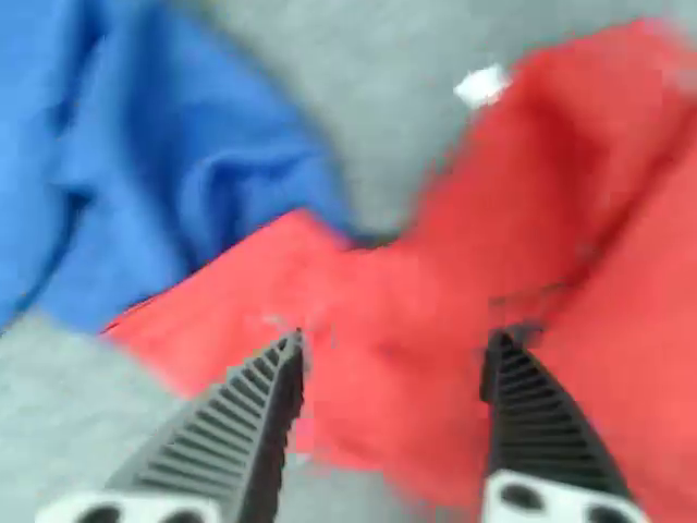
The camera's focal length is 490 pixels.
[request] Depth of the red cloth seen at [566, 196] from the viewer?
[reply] approximately 24.3 centimeters
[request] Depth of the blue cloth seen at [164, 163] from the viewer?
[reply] approximately 19.8 centimeters
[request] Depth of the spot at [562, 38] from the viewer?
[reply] approximately 24.4 centimeters
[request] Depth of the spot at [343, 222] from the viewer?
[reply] approximately 22.4 centimeters
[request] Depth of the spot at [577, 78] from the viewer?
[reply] approximately 23.1 centimeters
